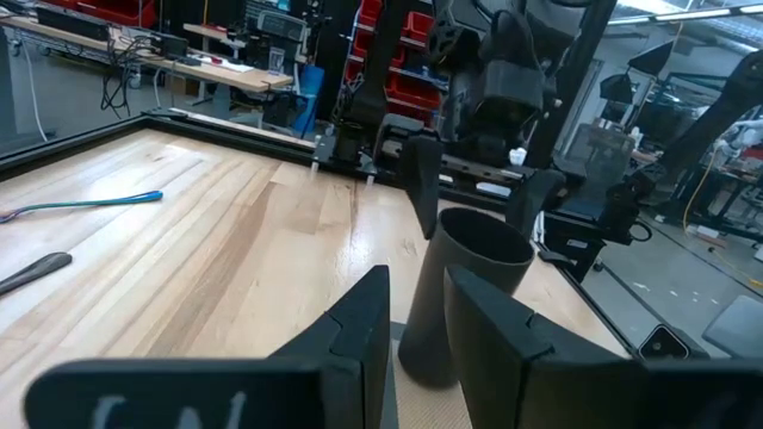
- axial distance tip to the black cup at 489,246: 0.201 meters
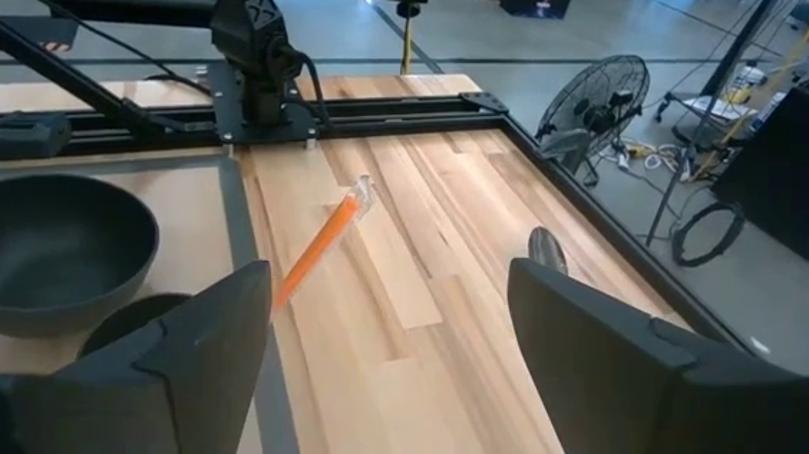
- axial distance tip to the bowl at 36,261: 0.256 meters
